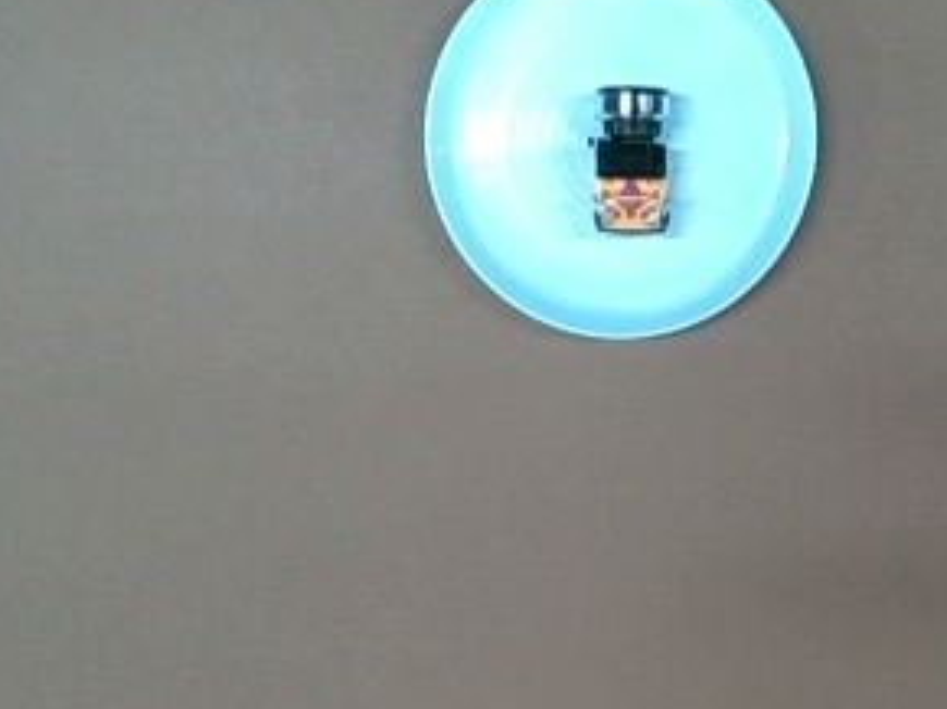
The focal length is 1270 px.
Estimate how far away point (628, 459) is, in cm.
65.1
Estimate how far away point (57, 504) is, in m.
0.662
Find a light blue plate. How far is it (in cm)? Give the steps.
Pixel: (615, 4)
Edges: (426, 137), (814, 137)
Size in pixels = 814 - 426 = 388 px
Physical size: about 18.7 cm
Depth = focal length * physical size / size in pixels = 1270 * 18.7 / 388 = 61.2 cm
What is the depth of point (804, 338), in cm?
63.8
